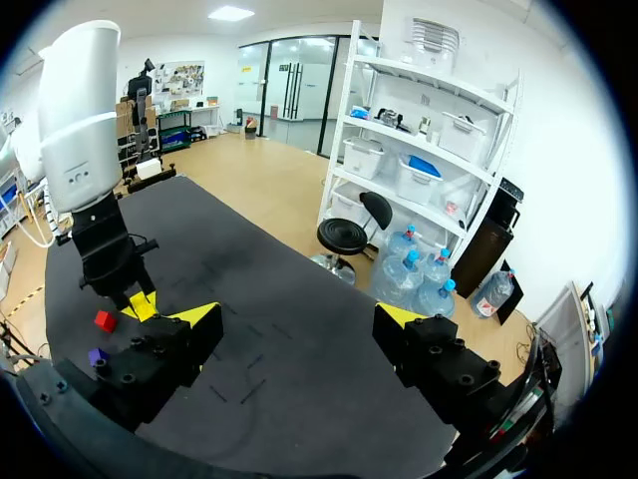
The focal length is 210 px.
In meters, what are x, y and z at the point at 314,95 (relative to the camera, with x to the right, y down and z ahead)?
(0.158, -2.279, 2.970)

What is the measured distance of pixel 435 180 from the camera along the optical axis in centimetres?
108.3

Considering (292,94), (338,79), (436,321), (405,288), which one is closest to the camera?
(436,321)

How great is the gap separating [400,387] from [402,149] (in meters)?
1.66

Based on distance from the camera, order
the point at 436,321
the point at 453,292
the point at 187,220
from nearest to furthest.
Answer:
the point at 436,321, the point at 187,220, the point at 453,292

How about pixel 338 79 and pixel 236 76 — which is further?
pixel 236 76

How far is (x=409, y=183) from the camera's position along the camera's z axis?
118.6cm

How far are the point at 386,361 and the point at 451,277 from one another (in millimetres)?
1523

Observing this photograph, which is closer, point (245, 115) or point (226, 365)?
point (226, 365)

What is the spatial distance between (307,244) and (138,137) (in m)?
2.28

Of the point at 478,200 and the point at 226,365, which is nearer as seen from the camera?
the point at 226,365

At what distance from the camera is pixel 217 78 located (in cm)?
319.9

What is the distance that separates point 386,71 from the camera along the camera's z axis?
1161 mm

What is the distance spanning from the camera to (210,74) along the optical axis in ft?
9.94

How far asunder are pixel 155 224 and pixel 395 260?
1.12 m

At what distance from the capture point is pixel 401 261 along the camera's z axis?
1.07 metres

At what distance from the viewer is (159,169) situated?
2040 millimetres

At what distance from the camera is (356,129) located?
9.628ft

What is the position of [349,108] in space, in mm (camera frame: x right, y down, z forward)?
(570, -1595, 2330)

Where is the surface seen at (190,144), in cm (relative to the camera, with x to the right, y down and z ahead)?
(-230.7, -178.6, 354.8)

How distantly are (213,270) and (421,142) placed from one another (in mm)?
1279

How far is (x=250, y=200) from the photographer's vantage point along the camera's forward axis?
6.923ft

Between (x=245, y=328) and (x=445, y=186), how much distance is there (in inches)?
67.15
